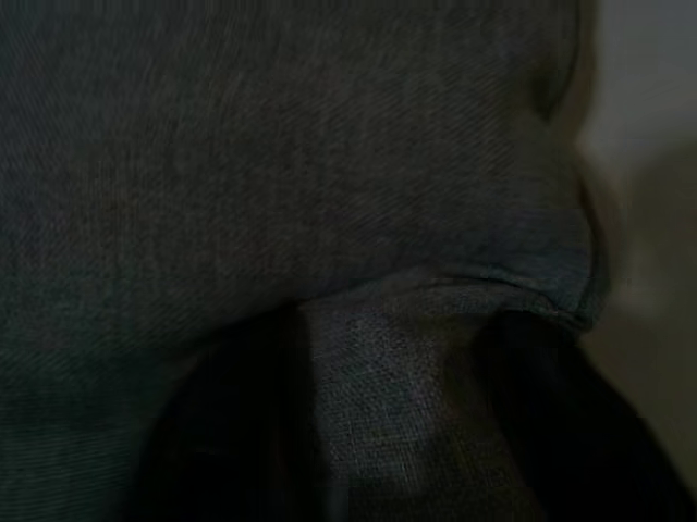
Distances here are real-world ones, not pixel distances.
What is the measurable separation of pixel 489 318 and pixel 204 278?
0.194 feet

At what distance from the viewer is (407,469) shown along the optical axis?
0.265 feet

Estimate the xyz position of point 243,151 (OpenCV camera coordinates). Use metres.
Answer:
(-0.019, -0.019, 0.079)

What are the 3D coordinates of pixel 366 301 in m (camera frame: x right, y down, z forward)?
(0.004, 0.010, 0.092)

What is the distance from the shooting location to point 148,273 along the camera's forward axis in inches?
3.05

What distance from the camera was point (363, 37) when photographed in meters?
0.084

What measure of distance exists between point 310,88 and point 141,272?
45 millimetres

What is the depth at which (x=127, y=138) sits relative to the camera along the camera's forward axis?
7.9cm

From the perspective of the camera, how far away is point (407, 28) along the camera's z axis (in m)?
0.084

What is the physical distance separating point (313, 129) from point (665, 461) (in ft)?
0.257

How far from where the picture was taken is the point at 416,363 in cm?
8.6

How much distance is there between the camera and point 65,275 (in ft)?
0.254

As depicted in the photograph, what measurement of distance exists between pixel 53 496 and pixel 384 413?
0.069 metres

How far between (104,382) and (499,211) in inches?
3.30

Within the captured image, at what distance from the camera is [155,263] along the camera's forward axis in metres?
0.077

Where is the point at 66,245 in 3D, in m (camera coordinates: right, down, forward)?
(-0.050, -0.002, 0.077)

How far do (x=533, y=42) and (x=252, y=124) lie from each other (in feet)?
0.186

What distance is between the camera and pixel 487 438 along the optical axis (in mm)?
81
